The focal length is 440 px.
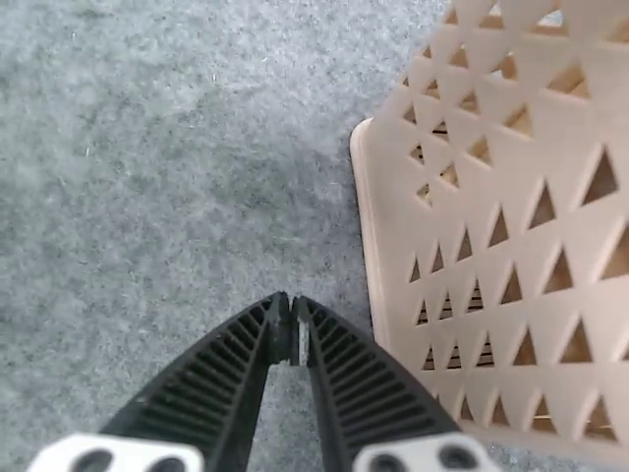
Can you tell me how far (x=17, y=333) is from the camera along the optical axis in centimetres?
15.0

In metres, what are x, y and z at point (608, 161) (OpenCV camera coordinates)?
(0.059, -0.015, 0.092)

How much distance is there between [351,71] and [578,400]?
7.31 inches

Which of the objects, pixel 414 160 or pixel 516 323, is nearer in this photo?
pixel 516 323

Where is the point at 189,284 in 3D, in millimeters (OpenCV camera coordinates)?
(-52, 19, 172)

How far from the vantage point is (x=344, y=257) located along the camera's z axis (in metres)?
0.19

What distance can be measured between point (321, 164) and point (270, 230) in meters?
0.04

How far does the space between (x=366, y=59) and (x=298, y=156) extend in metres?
0.07

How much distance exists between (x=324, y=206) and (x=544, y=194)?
10.7cm

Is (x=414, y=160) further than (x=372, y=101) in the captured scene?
No

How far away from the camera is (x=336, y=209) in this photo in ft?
0.66

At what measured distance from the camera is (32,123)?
17.5 cm

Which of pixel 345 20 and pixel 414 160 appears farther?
pixel 345 20

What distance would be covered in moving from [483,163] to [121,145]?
140mm

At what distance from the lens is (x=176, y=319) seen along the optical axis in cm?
16.7

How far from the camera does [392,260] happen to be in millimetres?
182

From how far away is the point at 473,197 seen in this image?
133 mm

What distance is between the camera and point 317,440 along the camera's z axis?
0.17m

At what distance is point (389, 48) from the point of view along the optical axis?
0.24 meters

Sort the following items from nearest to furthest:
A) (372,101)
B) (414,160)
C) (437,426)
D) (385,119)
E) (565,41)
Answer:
1. (437,426)
2. (565,41)
3. (414,160)
4. (385,119)
5. (372,101)

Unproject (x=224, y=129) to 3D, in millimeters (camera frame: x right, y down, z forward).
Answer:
(-44, -48, 198)

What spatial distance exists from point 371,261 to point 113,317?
0.341 feet

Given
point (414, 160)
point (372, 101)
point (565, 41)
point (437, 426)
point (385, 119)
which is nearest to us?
point (437, 426)
